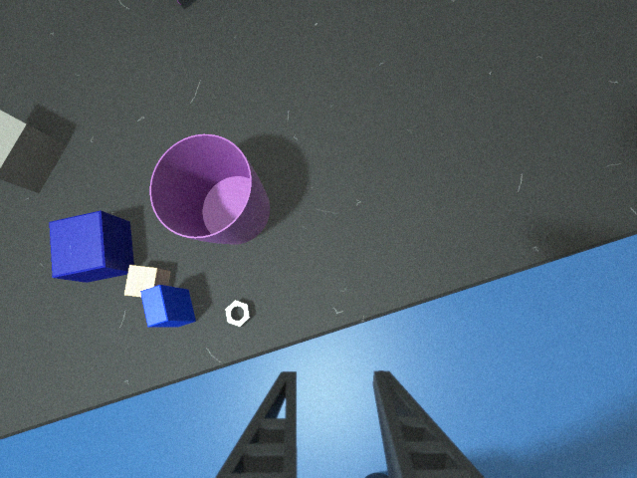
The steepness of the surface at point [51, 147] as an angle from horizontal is 90 deg.
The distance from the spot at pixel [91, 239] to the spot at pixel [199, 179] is 10.2 centimeters.
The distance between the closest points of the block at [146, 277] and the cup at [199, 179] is 4.6 centimeters.
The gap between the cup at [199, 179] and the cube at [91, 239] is 6.5 centimeters.
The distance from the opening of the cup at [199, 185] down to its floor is 7.8 centimeters.
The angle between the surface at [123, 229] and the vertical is 0 deg.
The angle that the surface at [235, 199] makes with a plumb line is 90 deg.
